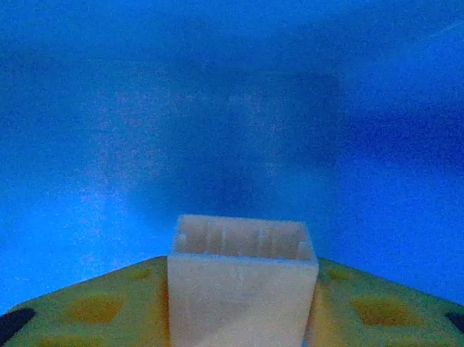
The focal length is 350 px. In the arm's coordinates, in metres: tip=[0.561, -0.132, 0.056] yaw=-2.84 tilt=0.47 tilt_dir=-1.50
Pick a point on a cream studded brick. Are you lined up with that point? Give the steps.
Cream studded brick: at (243, 287)
Where the gripper would land: (238, 275)
Gap right in the image: about 0.000 m
Gap up in the image: about 0.003 m
Image right, in the arm's axes = (cos(yaw), sin(yaw)) = (cos(-2.84), sin(-2.84)) = (-0.955, -0.297)
Image up, in the arm's axes = (-sin(yaw), cos(yaw)) = (0.297, -0.955)
Move = gap right * image right + gap up * image up = 0.000 * (-0.955, -0.297) + 0.003 * (0.297, -0.955) = (0.001, -0.003) m
Target = tip + move = (0.561, -0.132) + (0.001, -0.003) = (0.562, -0.135) m
Distance to move = sqrt(0.001^2 + (-0.003)^2) = 0.003 m
Lined up (within 0.02 m)? 0.003 < 0.02, so yes
